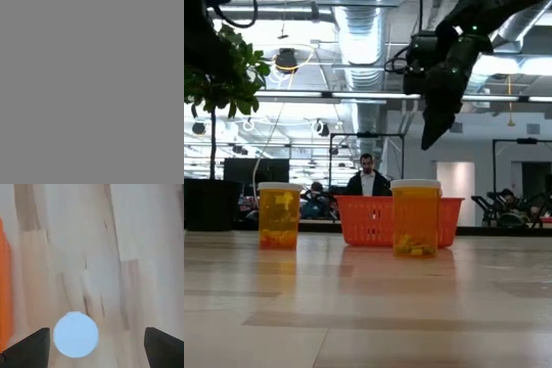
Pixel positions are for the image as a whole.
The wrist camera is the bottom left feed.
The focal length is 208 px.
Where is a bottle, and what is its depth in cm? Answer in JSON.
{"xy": [76, 335], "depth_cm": 20.5}
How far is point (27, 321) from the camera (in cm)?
27.5
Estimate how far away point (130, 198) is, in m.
0.276
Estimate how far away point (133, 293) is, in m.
0.270
